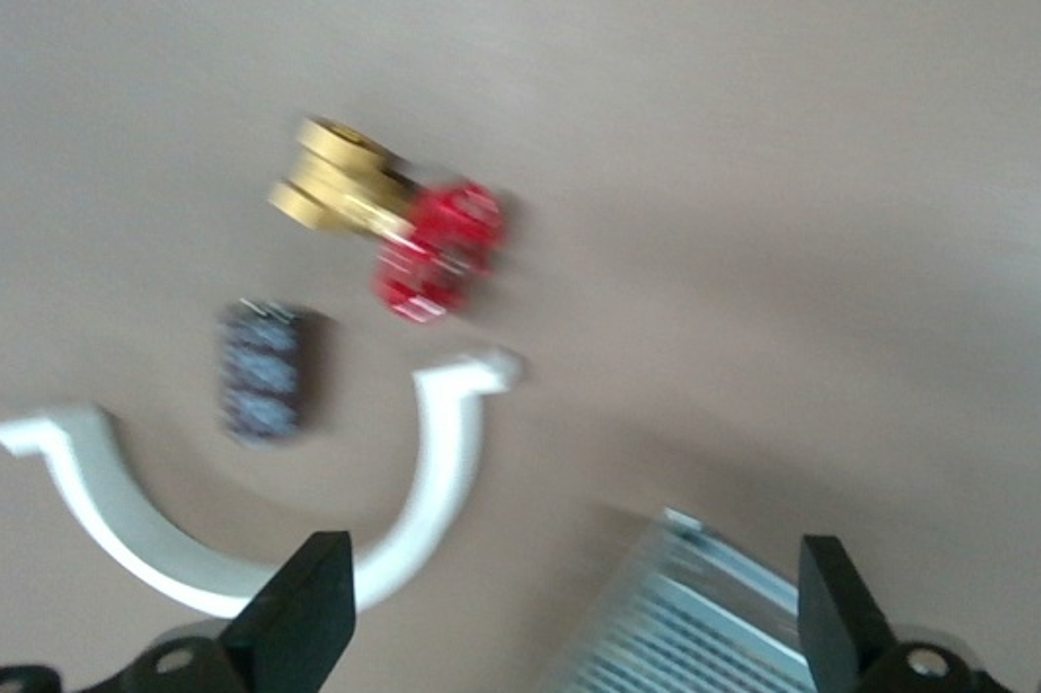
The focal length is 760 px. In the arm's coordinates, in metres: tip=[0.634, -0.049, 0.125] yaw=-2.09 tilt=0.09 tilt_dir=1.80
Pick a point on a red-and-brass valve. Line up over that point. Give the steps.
Red-and-brass valve: pixel (391, 215)
Spot straight below the gripper: (618, 402)
Offset right in the image ~ -0.074 m
Offset up in the image ~ 0.074 m
Image right, in the arm's axes = (cos(yaw), sin(yaw)) = (cos(-2.09), sin(-2.09)) = (-0.496, -0.868)
Image up, in the arm's axes = (-sin(yaw), cos(yaw)) = (0.868, -0.496)
Move = offset right * image right + offset up * image up = -0.074 * (-0.496, -0.868) + 0.074 * (0.868, -0.496) = (0.101, 0.028) m
Goal = tip + move = (0.634, -0.049) + (0.101, 0.028) = (0.735, -0.021) m
Length of the move = sqrt(0.101**2 + 0.028**2) = 0.105 m
Lined up already (within 0.02 m)? 0.105 >= 0.02, so no
